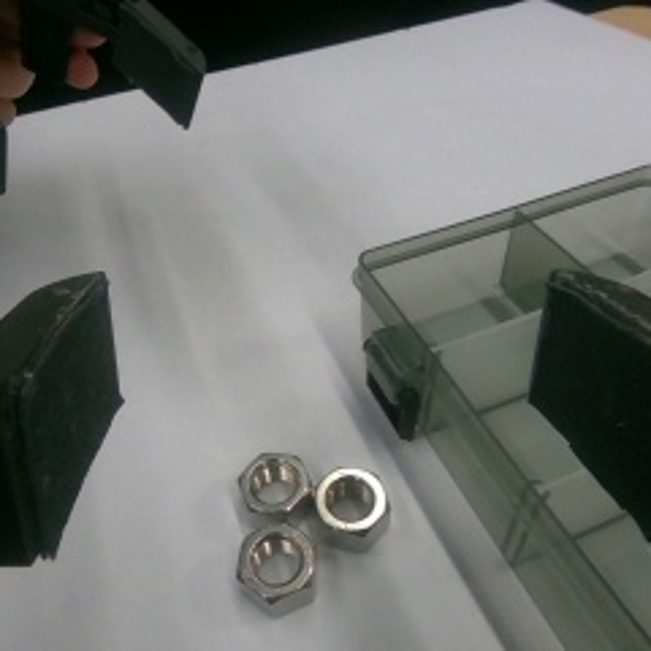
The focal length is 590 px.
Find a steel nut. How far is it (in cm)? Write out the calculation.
Location: (275, 484)
Endpoints: (240, 488), (310, 488)
Size in the image = 310 - 240 = 70 px
Real size ≈ 2.1 cm
Distance from the camera = focal length * real size / size in the image = 590 * 2.1 / 70 = 17.7 cm
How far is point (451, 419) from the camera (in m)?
0.164
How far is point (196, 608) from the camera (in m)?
0.164
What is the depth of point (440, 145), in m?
0.334
